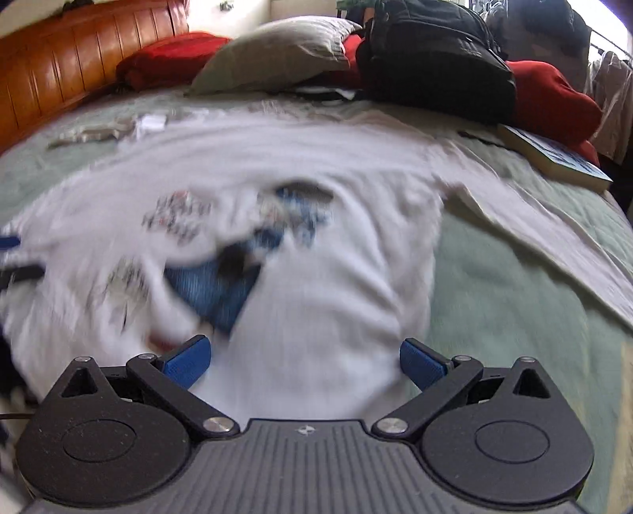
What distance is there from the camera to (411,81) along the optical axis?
45.7cm

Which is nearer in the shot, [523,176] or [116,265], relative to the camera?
[116,265]

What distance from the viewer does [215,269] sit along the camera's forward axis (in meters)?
0.183

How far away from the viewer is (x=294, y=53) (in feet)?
1.856

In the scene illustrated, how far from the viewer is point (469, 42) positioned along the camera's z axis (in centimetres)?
38.6

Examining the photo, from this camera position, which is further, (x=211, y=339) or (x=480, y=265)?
(x=480, y=265)

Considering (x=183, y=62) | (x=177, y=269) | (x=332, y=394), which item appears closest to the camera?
(x=332, y=394)

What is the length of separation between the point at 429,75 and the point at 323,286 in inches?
20.04

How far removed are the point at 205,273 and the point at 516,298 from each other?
21.7 cm

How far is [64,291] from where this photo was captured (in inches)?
6.65

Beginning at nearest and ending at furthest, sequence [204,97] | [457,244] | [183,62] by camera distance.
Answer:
[457,244]
[204,97]
[183,62]

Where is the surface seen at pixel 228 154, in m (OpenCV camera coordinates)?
(-0.089, -0.133, 0.309)

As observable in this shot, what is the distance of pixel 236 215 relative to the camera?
0.222 meters

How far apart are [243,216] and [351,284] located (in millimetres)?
101

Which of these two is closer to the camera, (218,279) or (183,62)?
(218,279)

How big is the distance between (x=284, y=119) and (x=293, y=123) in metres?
0.031

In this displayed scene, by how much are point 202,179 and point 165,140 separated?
6.71 inches

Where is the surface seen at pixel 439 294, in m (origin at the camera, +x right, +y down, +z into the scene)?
(0.084, 0.015, 0.173)

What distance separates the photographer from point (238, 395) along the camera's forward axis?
0.131 metres

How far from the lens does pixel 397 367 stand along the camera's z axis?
0.137 metres

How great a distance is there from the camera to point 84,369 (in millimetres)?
67

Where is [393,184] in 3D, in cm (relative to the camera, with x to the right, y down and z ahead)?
(7.9, -7.9, 25.2)

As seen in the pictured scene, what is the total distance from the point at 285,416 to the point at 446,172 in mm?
282
